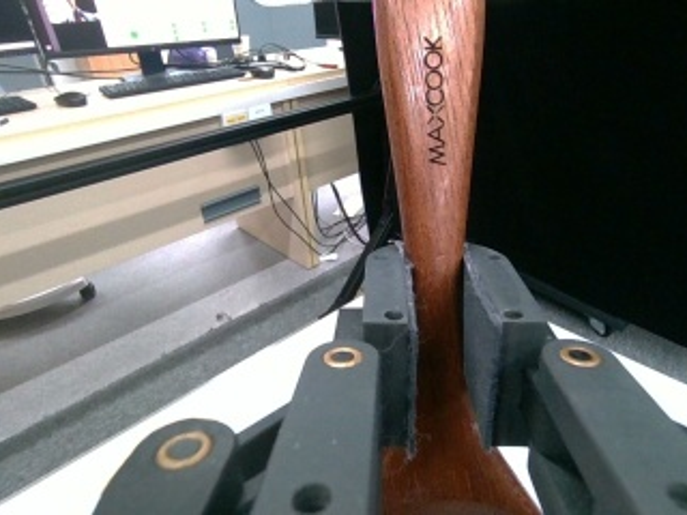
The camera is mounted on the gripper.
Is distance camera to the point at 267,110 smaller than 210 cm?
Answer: yes
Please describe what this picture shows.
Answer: The picture shows a dark grey robotic gripper holding a brown utensil marked "MAXCOOK" upright, with an office desk bearing computer equipment in the background.
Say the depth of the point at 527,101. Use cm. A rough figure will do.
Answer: 108 cm
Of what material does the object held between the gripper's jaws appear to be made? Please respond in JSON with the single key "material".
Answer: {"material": "wood"}
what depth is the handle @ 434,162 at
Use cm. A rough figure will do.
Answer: 9 cm
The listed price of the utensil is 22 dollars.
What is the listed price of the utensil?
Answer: 22 dollars
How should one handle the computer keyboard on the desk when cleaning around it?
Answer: It should be lifted gently and kept away from liquids, with care taken not to strain any attached cable.
